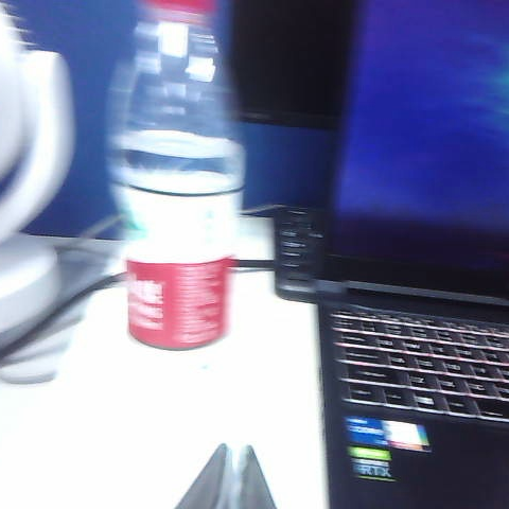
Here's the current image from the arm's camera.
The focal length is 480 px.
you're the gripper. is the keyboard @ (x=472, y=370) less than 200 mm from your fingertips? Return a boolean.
False

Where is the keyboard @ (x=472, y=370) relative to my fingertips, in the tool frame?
132 mm to the right, then 140 mm down, then 177 mm forward

